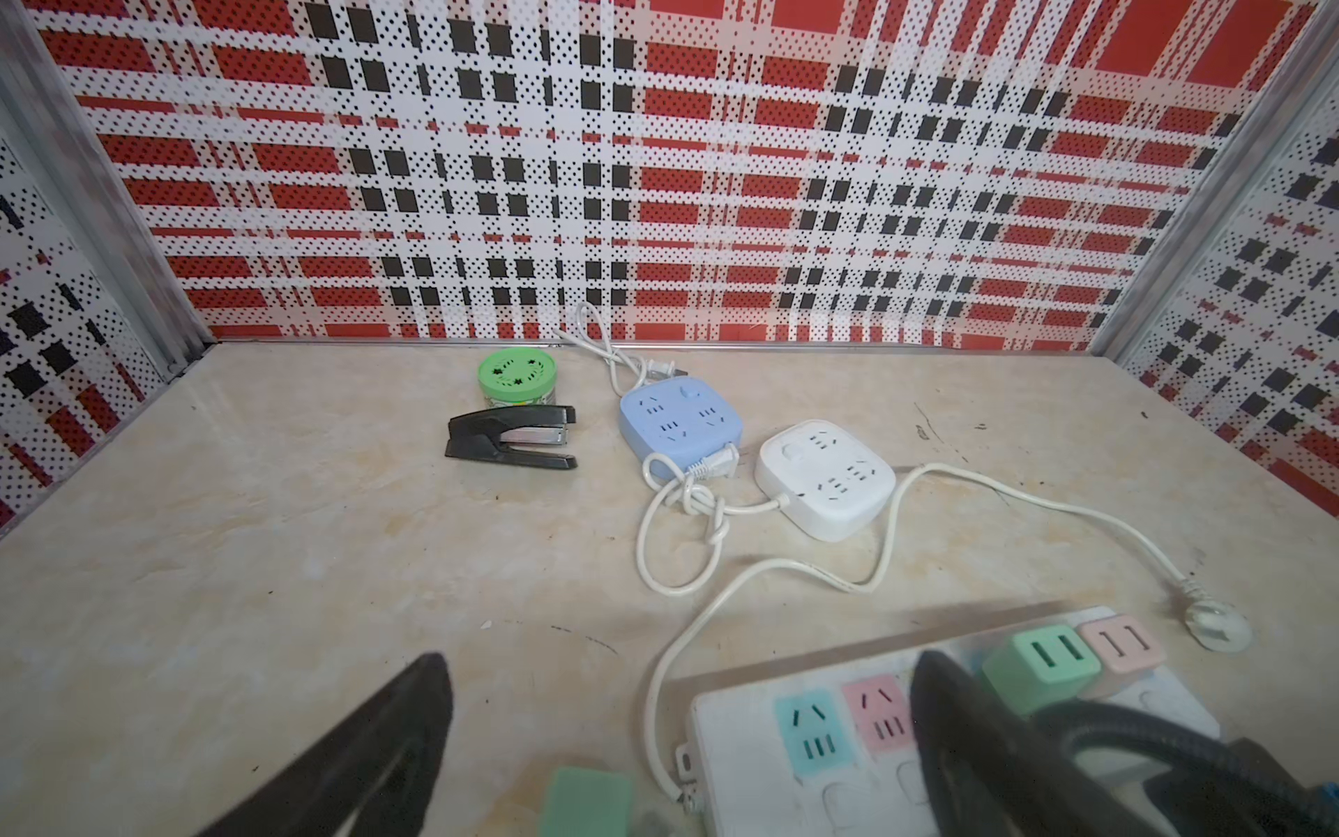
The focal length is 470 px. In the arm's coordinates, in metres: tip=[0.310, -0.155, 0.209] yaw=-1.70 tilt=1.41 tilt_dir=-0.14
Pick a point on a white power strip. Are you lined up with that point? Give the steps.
White power strip: at (848, 789)
Going straight down, the gripper lands: below the picture
Gap right in the picture ≈ 0.101 m
Gap up in the picture ≈ 0.039 m
Picture right, in the arm's axes = (cos(yaw), sin(yaw)) = (cos(-1.70), sin(-1.70)) = (-0.129, -0.992)
Picture up, in the arm's axes = (-sin(yaw), cos(yaw)) = (0.992, -0.129)
Move = gap right × picture right + gap up × picture up = 0.101 × (-0.129, -0.992) + 0.039 × (0.992, -0.129) = (0.026, -0.105) m
New position = tip + move = (0.310, -0.155) + (0.026, -0.105) = (0.336, -0.260) m
Distance to move = √(0.026² + (-0.105)²) = 0.108 m
Lined up (within 0.02 m)? 0.108 ≥ 0.02, so no
